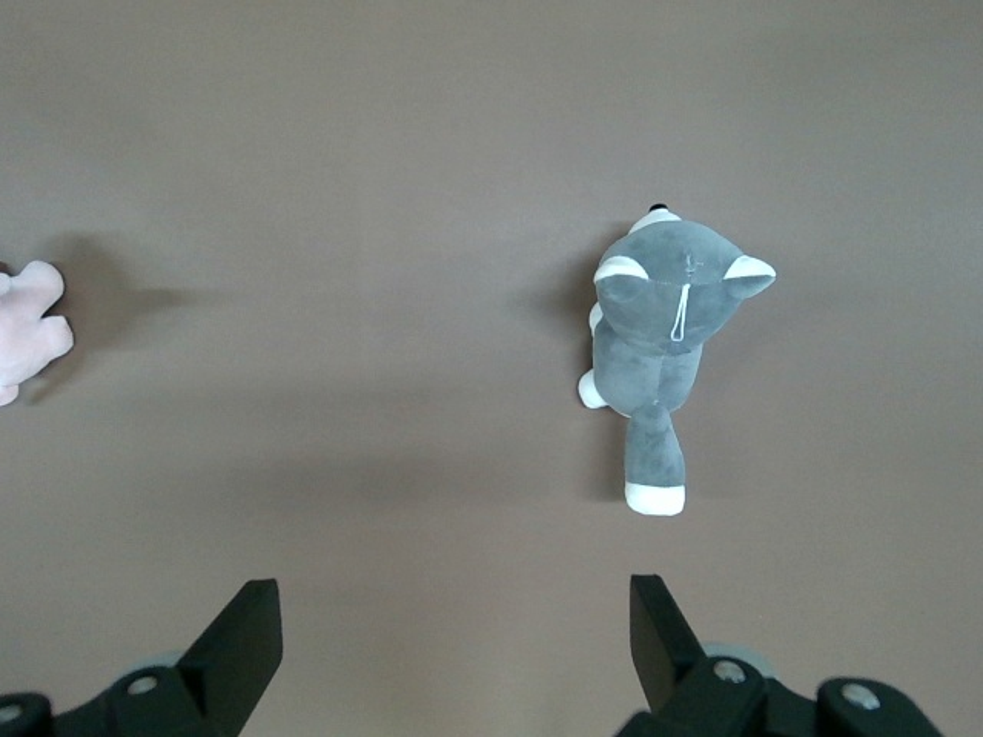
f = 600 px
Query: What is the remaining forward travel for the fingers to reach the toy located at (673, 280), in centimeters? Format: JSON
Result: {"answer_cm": 30.1}
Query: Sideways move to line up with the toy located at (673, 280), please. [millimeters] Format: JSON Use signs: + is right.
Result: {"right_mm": 150}
